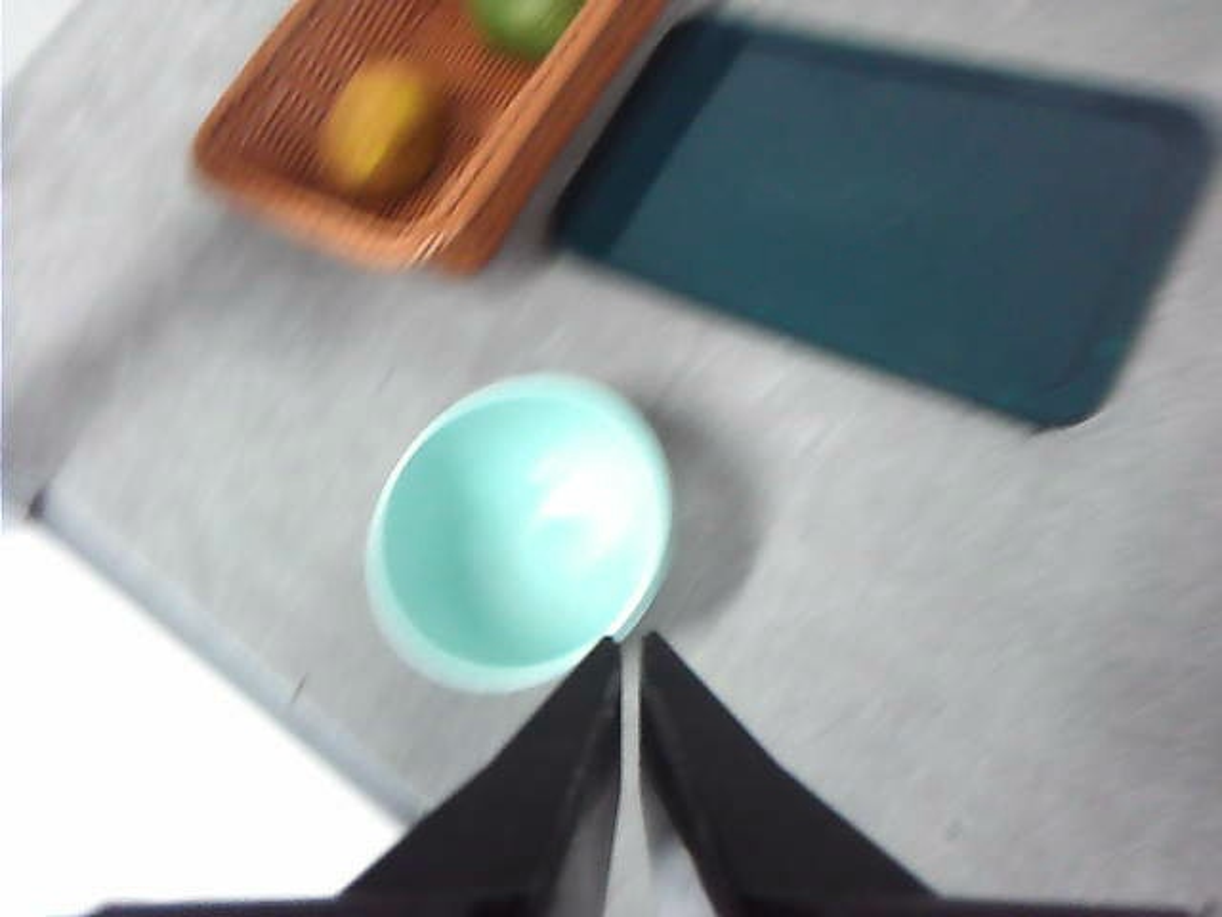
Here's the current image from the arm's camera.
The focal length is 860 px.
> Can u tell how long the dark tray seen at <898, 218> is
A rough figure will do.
Roughly 27 cm
